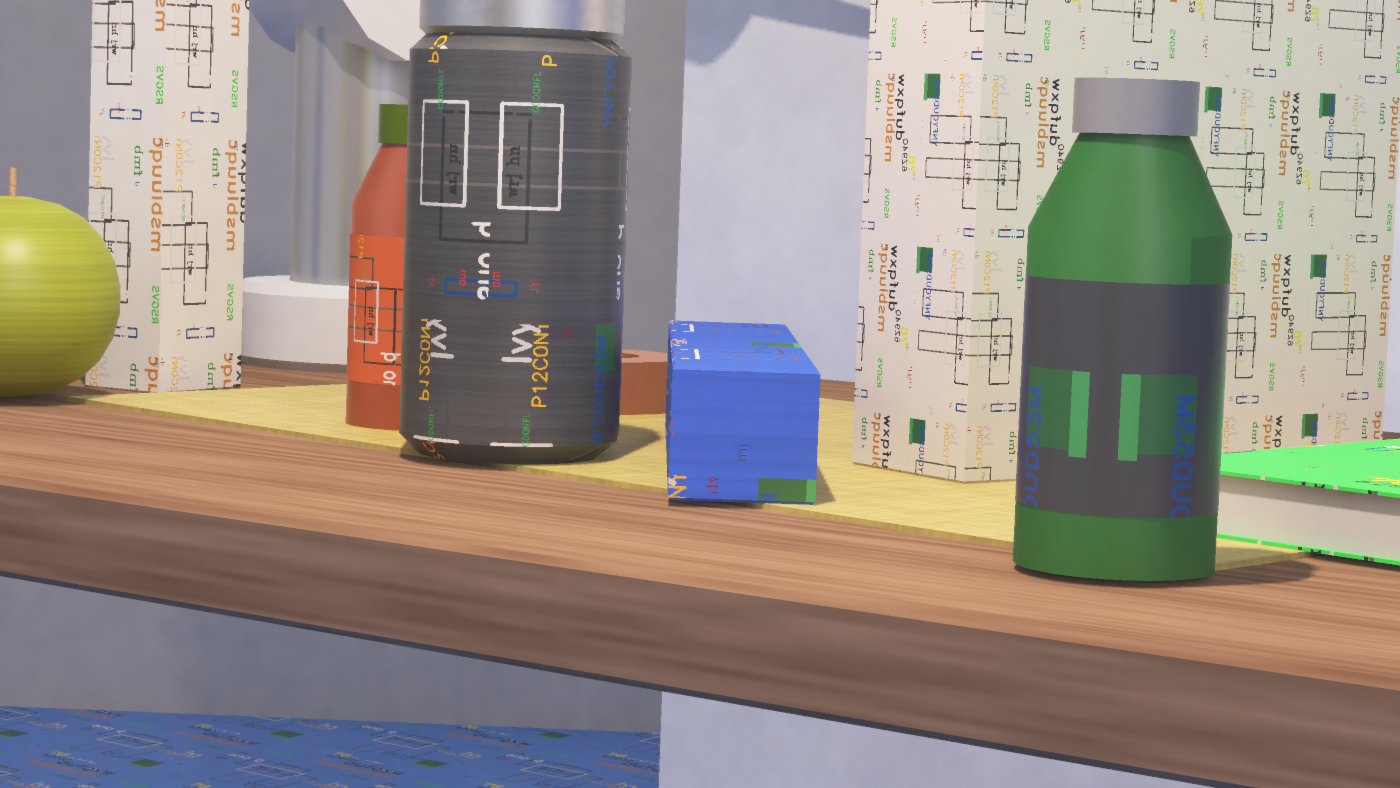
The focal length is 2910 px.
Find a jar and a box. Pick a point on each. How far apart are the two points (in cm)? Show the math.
Jar: pixel (515, 230), depth: about 86.7 cm
Box: pixel (740, 414), depth: about 80.4 cm
Difference across the image: about 8.6 cm
Depth difference = 86.7 - 80.4 = 6.3 cm
Total distance = sqrt(difference across the image^2 + depth difference^2) = sqrt(8.6^2 + 6.3^2) = 10.7 cm
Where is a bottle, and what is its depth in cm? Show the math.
Pixel: (1124, 345)
Opposite edges: (1113, 579), (1137, 79)
Span in the image = sqrt((1137 - 1113)^2 + (579 - 79)^2) = 501 px
Physical span: about 11.8 cm
Distance from the camera = focal length * physical span / span in the image = 2910 * 11.8 / 501 = 68.5 cm
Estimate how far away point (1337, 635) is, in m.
0.628
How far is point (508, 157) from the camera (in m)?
0.865
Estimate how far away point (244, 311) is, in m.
1.224
